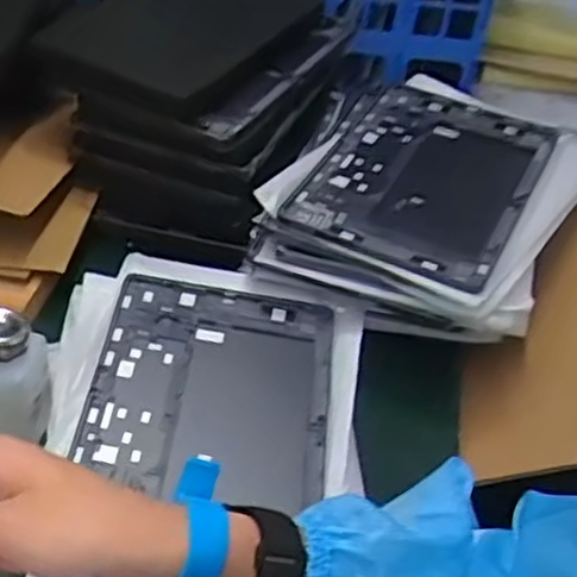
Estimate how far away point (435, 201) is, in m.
0.713
